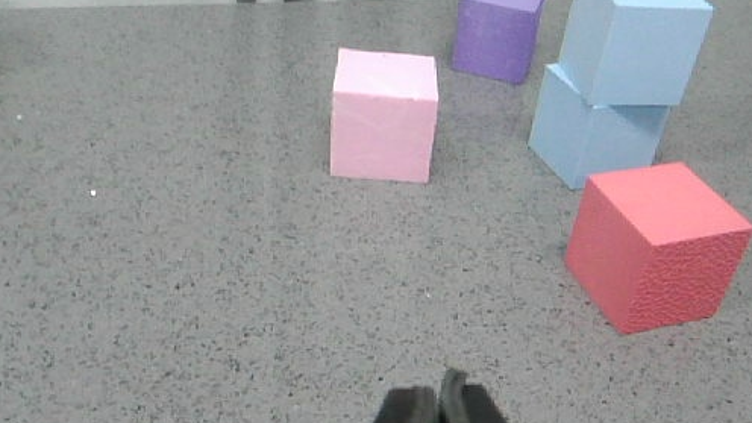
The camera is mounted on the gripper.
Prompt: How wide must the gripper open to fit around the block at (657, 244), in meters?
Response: 0.09 m

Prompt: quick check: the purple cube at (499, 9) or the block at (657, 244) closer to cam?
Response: the block

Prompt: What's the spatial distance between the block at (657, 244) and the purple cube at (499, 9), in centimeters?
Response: 29 cm

